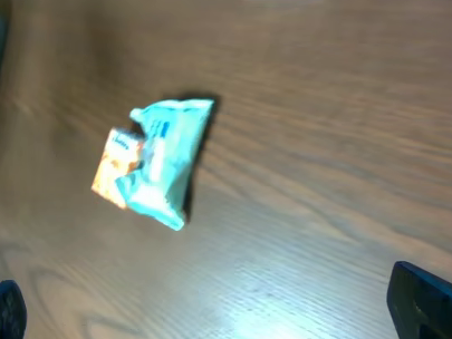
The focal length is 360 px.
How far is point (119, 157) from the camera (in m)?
0.374
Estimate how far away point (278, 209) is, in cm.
31.5
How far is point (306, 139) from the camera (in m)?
0.304
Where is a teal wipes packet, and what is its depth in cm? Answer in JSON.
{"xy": [172, 120], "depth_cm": 34.0}
